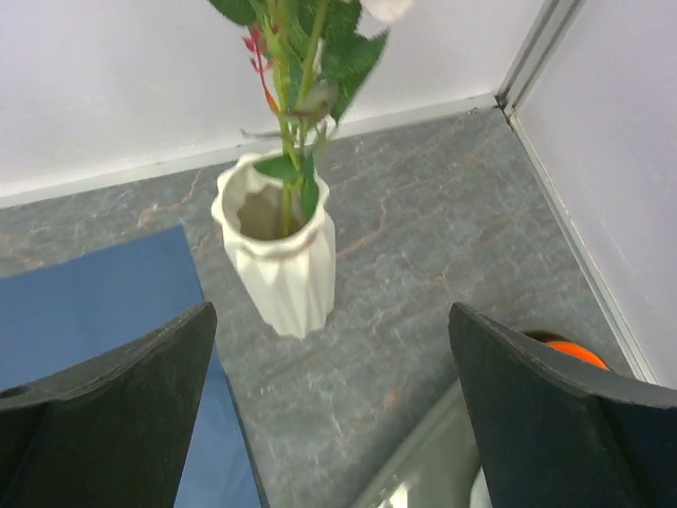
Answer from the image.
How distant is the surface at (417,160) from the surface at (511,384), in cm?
Approximately 48.3 cm.
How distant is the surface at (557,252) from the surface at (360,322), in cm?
Approximately 26.0 cm.
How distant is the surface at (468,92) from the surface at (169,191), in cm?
Approximately 43.4 cm.
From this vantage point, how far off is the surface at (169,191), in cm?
Approximately 52.1 cm.
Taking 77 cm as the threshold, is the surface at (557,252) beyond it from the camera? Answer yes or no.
No.
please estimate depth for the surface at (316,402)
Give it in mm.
Approximately 431 mm.
